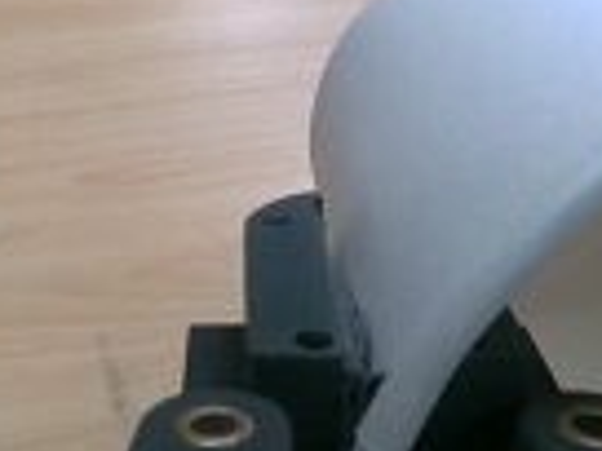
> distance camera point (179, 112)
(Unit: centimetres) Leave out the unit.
39.4
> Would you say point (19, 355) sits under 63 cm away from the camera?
Yes
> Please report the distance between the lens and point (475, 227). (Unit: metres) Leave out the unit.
0.077
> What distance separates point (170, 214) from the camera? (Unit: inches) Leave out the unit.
13.5
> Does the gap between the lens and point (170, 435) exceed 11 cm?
No
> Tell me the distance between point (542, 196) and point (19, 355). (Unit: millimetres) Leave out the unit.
238
